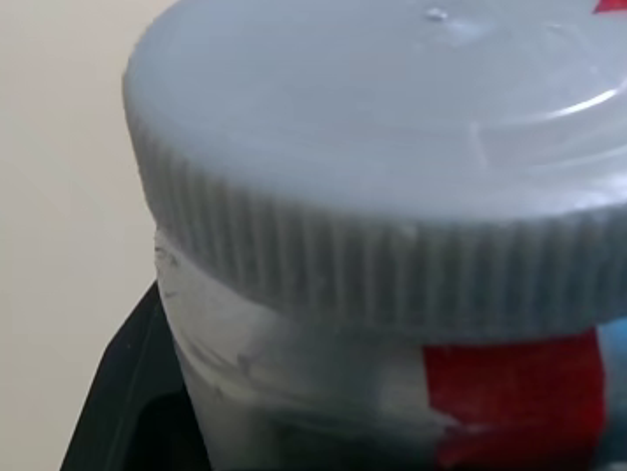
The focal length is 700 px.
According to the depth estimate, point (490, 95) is 0.059 m from the camera.
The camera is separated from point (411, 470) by 0.063 m.
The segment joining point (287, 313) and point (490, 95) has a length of 0.026 m.
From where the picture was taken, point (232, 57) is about 0.066 m away.
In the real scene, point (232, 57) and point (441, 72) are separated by 0.020 m, point to point.
